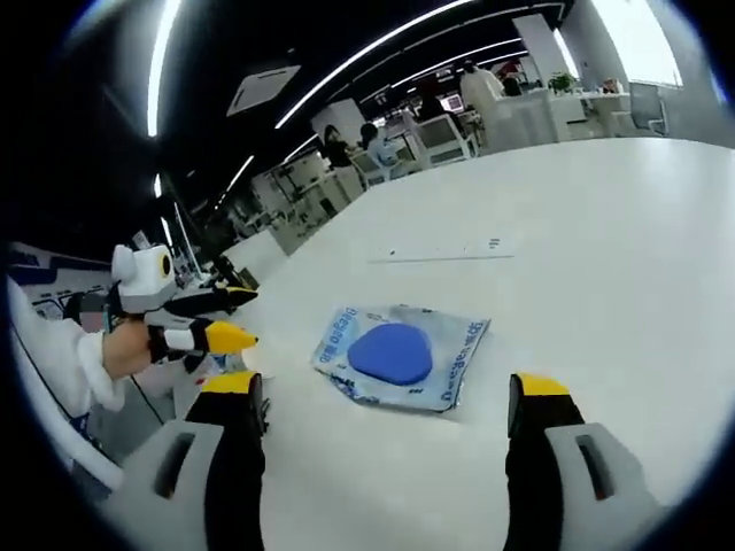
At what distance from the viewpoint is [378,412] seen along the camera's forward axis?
0.707 ft

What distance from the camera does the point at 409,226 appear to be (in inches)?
21.72

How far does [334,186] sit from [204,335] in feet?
14.714

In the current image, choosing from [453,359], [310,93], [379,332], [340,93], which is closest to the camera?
[453,359]

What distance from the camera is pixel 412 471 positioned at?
0.149 m

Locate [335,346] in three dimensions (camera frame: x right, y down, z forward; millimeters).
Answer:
(-60, 106, 314)

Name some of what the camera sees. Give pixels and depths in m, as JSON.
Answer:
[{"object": "power strip", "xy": [441, 254], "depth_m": 0.395}]

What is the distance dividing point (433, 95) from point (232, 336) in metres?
3.395

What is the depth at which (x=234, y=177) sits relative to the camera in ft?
14.457

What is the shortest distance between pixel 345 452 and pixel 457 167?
0.861 metres

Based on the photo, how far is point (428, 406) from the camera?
18.6cm

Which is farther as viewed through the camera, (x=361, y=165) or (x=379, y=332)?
(x=361, y=165)

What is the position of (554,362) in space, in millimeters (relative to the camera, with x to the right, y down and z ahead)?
(156, 84, 164)

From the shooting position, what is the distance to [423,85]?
2.528m

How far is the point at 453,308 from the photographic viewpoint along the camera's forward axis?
28.7 centimetres

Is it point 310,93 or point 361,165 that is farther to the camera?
point 310,93

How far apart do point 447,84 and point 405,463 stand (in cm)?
354.0

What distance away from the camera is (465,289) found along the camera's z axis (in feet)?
0.991
